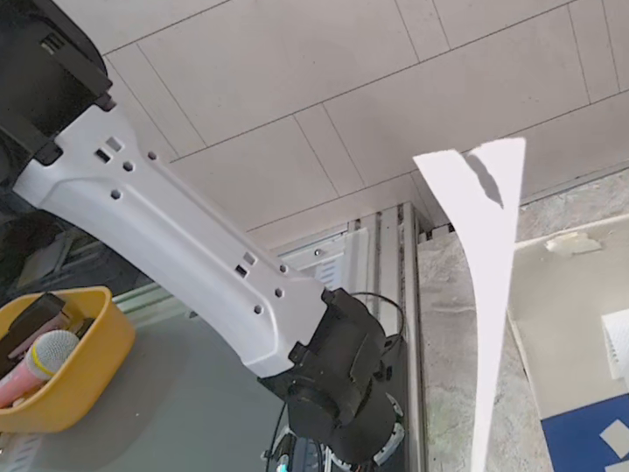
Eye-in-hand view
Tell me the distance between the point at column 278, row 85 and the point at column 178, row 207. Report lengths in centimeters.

33.0 centimeters

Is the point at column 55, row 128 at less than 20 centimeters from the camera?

No

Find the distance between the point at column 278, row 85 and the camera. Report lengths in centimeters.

71.9 centimeters

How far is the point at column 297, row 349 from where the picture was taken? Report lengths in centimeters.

46.3 centimeters

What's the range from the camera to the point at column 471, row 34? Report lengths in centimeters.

63.3 centimeters

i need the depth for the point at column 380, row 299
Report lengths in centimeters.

66.9 centimeters

